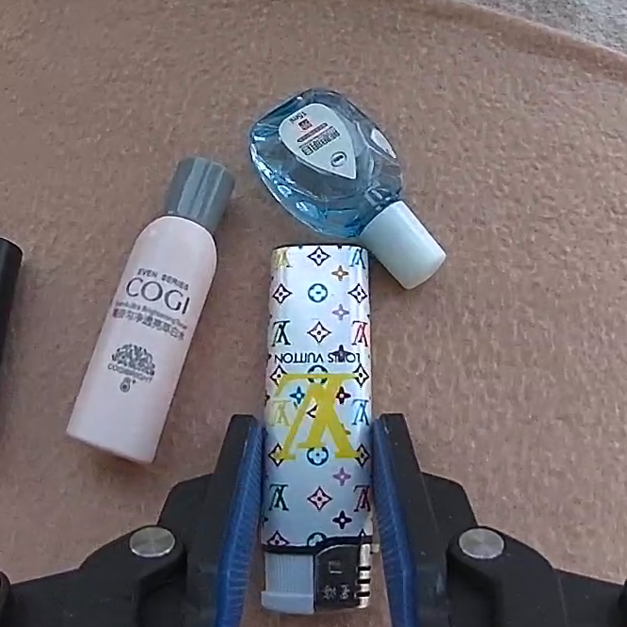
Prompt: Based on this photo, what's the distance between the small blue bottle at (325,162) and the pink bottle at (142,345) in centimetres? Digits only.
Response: 6

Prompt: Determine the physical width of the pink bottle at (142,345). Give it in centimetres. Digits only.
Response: 2

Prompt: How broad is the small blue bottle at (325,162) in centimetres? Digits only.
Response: 3

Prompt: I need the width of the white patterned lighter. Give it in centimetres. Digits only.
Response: 2

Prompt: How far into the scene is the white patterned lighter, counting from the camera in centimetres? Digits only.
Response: 11

